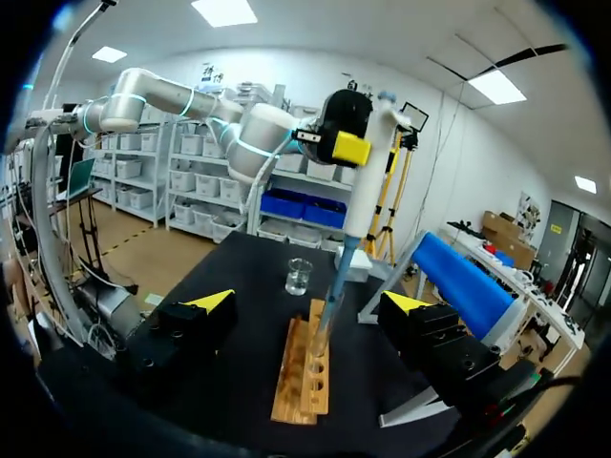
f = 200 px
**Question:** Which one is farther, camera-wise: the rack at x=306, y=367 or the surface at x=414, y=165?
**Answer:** the surface at x=414, y=165

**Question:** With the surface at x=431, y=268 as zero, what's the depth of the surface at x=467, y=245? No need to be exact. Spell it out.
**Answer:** fifty-one inches

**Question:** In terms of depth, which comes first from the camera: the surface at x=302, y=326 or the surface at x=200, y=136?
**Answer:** the surface at x=302, y=326

